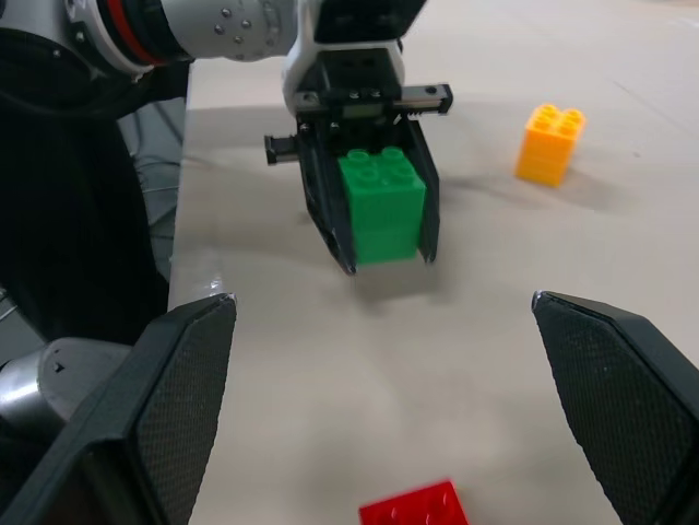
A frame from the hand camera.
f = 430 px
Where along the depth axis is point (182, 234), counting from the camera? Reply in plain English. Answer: The distance between the lens and point (182, 234) is 271 mm.
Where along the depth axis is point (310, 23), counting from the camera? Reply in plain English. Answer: The distance between the lens and point (310, 23) is 187 mm.
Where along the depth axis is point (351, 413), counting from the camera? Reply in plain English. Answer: The distance between the lens and point (351, 413) is 182 mm.
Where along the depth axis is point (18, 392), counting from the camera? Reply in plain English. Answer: The distance between the lens and point (18, 392) is 327 mm.
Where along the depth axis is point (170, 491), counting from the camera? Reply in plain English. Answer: The distance between the lens and point (170, 491) is 64 mm.
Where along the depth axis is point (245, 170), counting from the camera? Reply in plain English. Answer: The distance between the lens and point (245, 170) is 315 mm.
